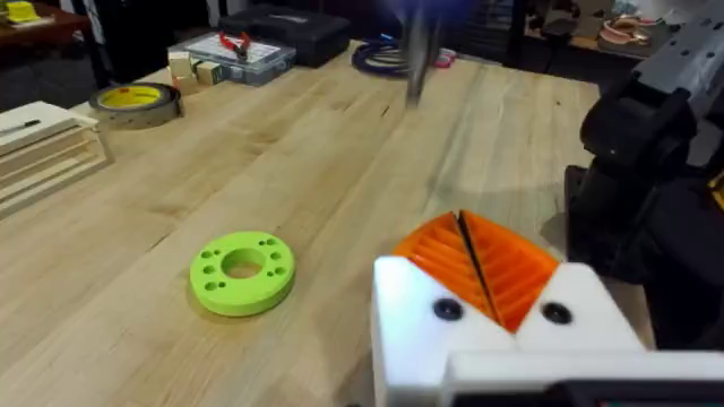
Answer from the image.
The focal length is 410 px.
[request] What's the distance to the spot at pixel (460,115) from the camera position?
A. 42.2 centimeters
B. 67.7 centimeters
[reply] B
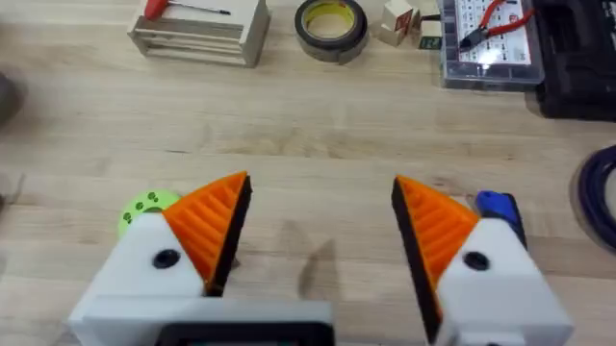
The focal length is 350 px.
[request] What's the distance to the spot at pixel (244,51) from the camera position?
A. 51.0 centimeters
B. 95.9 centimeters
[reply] A
